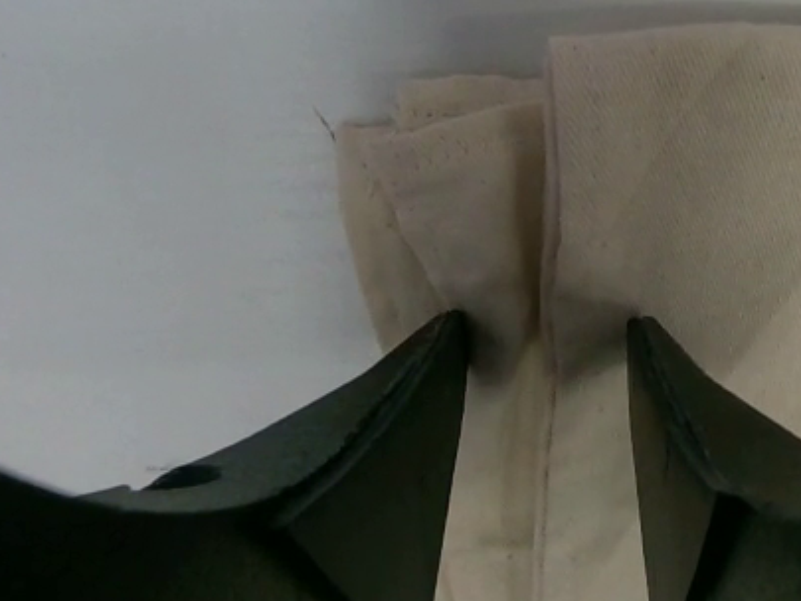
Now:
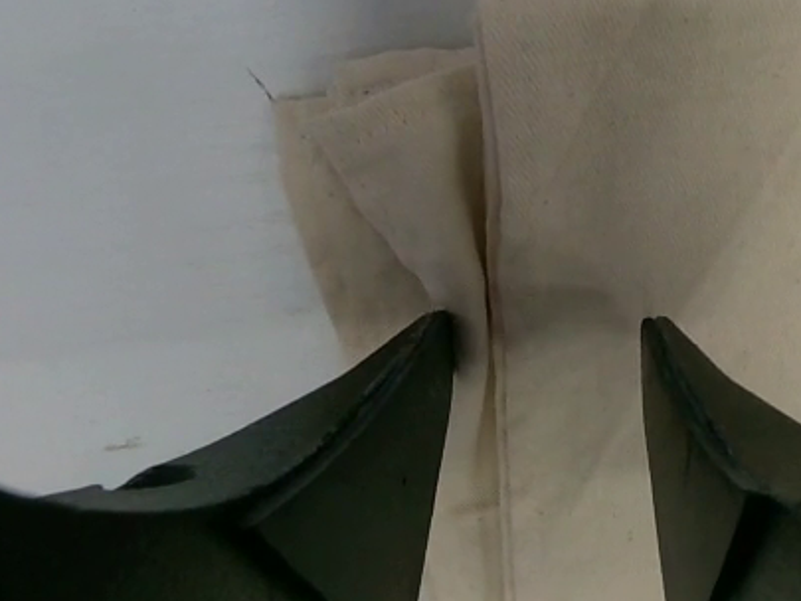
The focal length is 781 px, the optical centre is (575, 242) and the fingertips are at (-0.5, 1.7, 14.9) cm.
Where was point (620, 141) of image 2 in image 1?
[685, 195]
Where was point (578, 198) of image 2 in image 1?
[637, 250]
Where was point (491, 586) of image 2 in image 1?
out of view
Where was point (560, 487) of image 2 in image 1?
[596, 534]
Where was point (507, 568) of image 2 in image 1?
out of view
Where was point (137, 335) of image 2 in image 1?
[183, 355]
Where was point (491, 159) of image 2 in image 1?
[551, 201]
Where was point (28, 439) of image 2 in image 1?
[70, 450]
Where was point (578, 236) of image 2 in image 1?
[635, 282]
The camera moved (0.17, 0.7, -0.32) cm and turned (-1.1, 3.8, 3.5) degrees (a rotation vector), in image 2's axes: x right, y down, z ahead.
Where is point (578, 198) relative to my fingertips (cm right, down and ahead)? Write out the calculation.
Same point in image 1: (637, 250)
Lens distortion: small
With the camera's turn undone = (637, 250) rotated by (1.1, -3.8, -3.5) degrees = (585, 233)
Disparity in y = 233 - 198 = 35 px
Pixels from centre = 233 - 242 = -9 px
Depth = (focal length * move down - pixels from centre * move ahead) / disparity = (781 * 0.7 - (-9) * (-0.32)) / 35 = (546.7 - 2.88) / 35 = 543.82 / 35 = 15.5 cm
Right of the camera = (x - centre x) * depth / focal length = (578 - 575) * 15.5 / 781 = 0.1 cm
Down from the camera = (y - centre y) * depth / focal length = (198 - 242) * 15.5 / 781 = -0.9 cm
Offset = (right, down, depth) - fingertips = (0.1, -0.9, 15.5) - (-0.5, 1.7, 14.9) = (0.6, -2.6, 0.6) cm
Between the fingers? no
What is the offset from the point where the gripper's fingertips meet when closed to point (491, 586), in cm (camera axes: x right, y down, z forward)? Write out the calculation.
Same point in image 1: out of view, so can't triangulate
Depth ~ 19.7 cm
Right of the camera = (x - centre x) * depth / focal length = (491 - 575) * 19.7 / 781 = -2.1 cm
Down from the camera = (y - centre y) * depth / focal length = (586 - 242) * 19.7 / 781 = 8.7 cm
Offset = (right, down, depth) - fingertips = (-2.1, 8.7, 19.7) - (-0.5, 1.7, 14.9) = (-1.6, 7.0, 4.8) cm
Between the fingers? no
